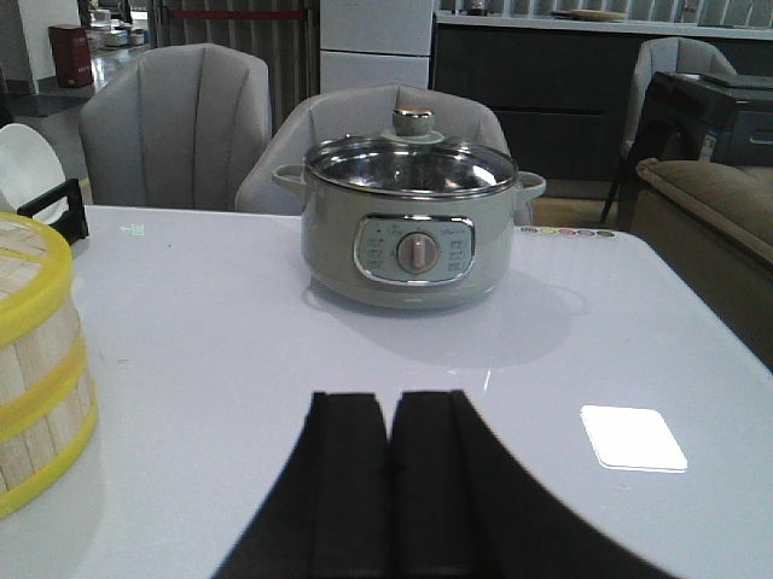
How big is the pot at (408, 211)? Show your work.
Physical size ≈ 24.8 cm
Edges: (305, 159), (505, 270)
Apparent size = √((505 − 305)² + (270 − 159)²) = 229 px
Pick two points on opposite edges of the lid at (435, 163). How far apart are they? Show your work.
Physical size ≈ 23.1 cm
Edges: (307, 163), (513, 163)
Apparent size = 513 − 307 = 206 px
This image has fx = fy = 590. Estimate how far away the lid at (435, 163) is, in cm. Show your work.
Depth = focal length × physical size / apparent size = 590 × 23.1 / 206 = 66.2 cm
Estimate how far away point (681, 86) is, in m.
1.922
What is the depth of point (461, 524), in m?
0.086
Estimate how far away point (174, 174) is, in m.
1.530
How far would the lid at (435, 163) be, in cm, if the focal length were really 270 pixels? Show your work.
Depth = focal length × physical size / apparent size = 270 × 23.1 / 206 = 30.3 cm
